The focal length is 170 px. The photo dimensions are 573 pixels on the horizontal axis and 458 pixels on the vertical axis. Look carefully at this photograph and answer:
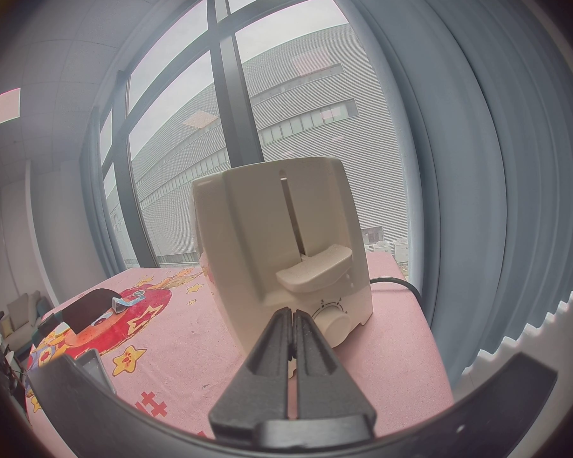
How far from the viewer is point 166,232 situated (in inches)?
45.82

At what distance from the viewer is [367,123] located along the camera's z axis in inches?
18.78

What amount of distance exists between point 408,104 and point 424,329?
451 mm

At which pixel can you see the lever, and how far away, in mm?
[314, 269], 92 mm

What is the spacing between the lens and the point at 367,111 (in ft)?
1.512

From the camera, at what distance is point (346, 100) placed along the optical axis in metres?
0.477

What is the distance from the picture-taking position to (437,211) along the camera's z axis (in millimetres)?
322

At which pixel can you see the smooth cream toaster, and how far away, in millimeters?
(268, 231), 96 millimeters

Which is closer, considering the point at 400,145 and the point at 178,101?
the point at 400,145

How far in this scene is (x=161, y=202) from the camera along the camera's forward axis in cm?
109.0

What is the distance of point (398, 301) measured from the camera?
0.150 metres

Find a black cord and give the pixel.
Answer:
[387,279]

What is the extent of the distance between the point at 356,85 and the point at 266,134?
1.317 ft

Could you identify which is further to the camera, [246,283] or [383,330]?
[383,330]

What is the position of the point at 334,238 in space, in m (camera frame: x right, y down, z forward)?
(0.036, 0.007, 0.118)

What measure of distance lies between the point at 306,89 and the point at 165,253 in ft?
5.116

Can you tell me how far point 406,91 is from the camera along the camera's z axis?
0.260 m

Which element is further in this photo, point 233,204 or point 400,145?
point 400,145

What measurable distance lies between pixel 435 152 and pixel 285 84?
0.607 m

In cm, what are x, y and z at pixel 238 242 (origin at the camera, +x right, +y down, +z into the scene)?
(-2.6, 0.7, 8.7)
